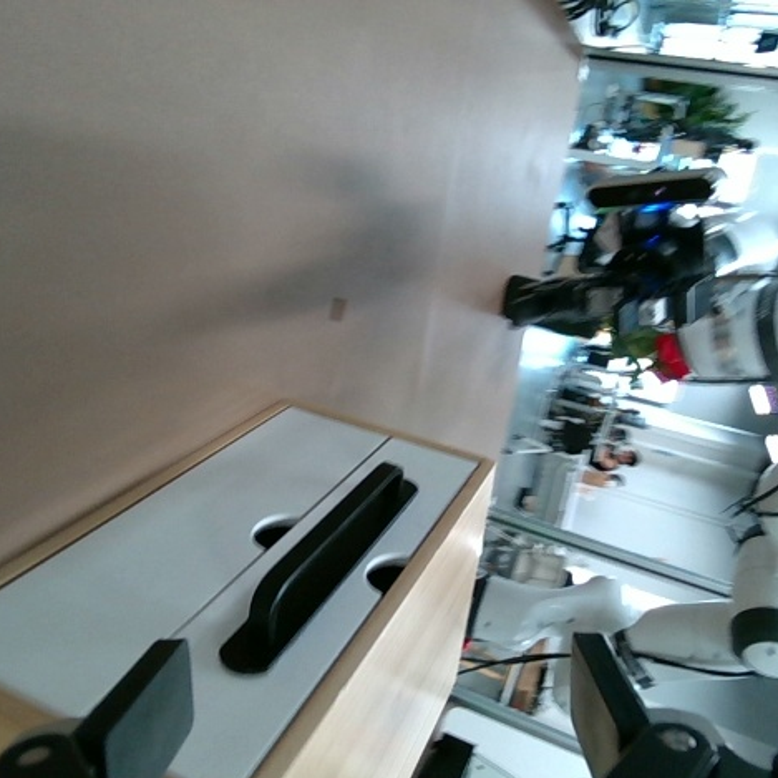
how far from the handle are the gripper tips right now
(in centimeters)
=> About 21.2 centimetres.
